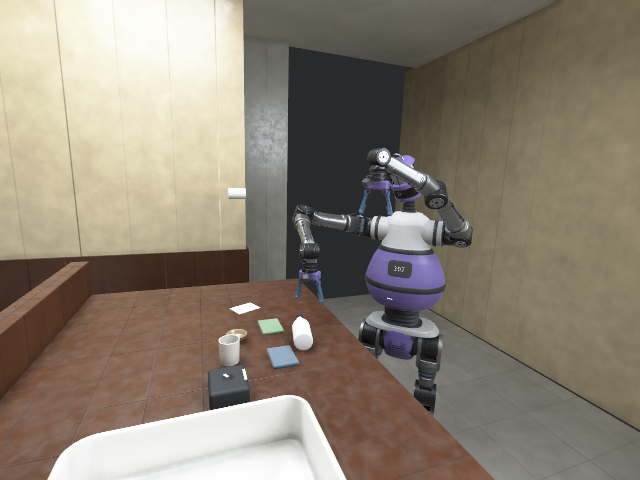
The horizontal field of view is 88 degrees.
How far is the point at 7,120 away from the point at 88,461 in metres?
2.239

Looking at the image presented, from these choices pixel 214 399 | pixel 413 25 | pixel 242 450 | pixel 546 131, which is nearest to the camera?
pixel 242 450

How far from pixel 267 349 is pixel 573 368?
2499 millimetres

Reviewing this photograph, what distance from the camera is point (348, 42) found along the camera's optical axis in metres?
3.345

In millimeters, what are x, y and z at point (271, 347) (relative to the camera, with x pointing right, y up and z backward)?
(-184, -409, -1250)

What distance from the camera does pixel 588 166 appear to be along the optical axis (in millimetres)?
2318

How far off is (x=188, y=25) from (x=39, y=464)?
2.423 meters

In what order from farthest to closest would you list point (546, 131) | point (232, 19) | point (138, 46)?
point (546, 131) → point (232, 19) → point (138, 46)

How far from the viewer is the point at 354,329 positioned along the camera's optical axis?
3.376 metres

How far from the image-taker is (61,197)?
2.116 meters

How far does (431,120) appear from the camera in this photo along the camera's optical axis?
383.5 centimetres

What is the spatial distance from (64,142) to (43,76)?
0.384 m

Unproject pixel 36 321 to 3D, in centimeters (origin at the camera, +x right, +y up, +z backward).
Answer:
(-97.7, -28.1, -113.2)

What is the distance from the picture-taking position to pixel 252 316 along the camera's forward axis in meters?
1.520

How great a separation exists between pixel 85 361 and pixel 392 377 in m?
1.040

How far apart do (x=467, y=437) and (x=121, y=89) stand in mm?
3074

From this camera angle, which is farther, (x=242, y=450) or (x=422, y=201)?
(x=422, y=201)

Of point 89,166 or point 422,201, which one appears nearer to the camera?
point 89,166

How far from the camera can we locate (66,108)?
2041 millimetres

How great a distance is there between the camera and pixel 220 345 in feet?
3.622

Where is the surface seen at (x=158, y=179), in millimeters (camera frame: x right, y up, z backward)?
(-1125, 421, -2289)

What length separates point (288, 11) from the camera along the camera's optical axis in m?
2.755

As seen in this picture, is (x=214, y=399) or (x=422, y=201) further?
(x=422, y=201)
